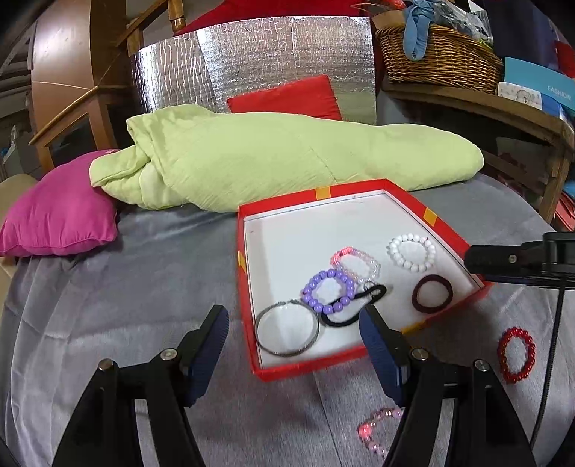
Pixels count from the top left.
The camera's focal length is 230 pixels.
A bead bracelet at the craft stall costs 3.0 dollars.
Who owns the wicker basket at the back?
The photo can't tell me that.
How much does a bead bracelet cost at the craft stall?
3.0 dollars
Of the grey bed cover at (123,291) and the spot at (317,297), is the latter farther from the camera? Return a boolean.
false
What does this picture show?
Black gripper fingers reach over a grey bed cover where a red-rimmed box holds bead bracelets and dark bands, with pillows and a wicker basket behind.
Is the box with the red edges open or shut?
It's open.
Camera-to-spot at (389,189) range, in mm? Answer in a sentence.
The spot at (389,189) lies at roughly 377mm from the camera.
